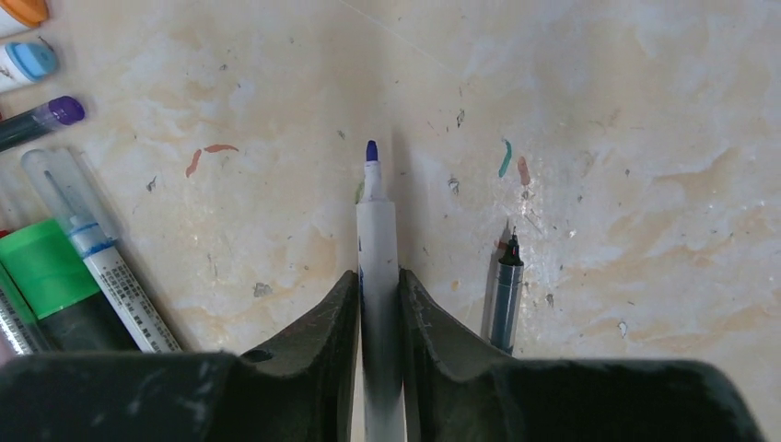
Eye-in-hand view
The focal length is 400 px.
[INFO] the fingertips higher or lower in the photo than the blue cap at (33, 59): lower
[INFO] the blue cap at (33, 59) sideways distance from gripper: left 0.118 metres
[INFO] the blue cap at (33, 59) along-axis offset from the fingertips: 0.050 metres
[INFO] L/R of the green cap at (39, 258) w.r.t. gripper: left
